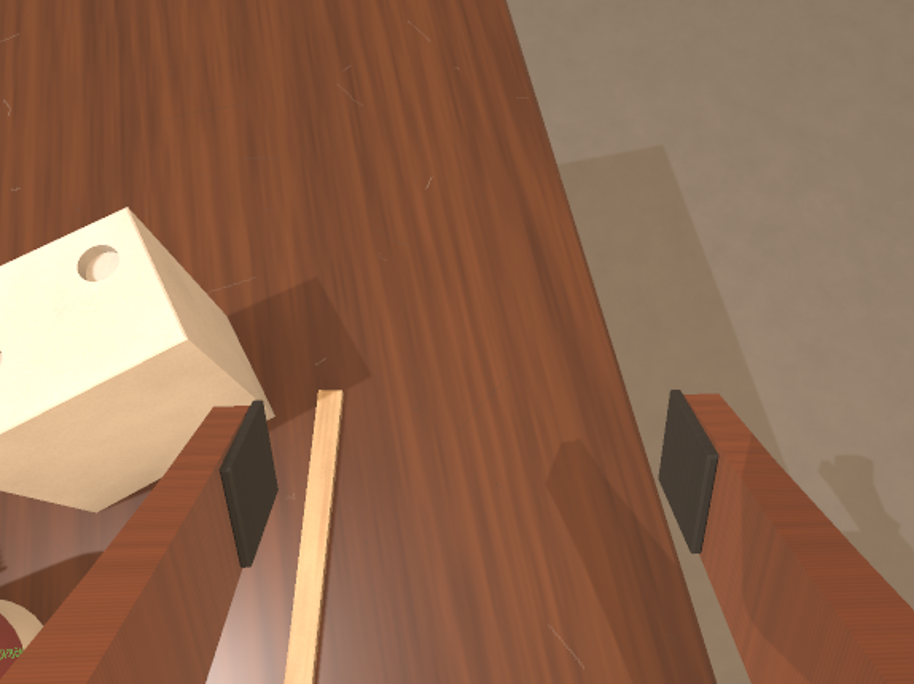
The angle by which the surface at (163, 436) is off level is 90 deg.
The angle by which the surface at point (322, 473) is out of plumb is 90 deg.
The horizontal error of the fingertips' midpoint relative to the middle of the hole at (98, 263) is 115 mm.
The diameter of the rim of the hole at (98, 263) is 11 mm.
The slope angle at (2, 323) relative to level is 0 deg.
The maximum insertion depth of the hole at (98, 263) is 4 mm.
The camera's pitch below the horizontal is 69 deg.
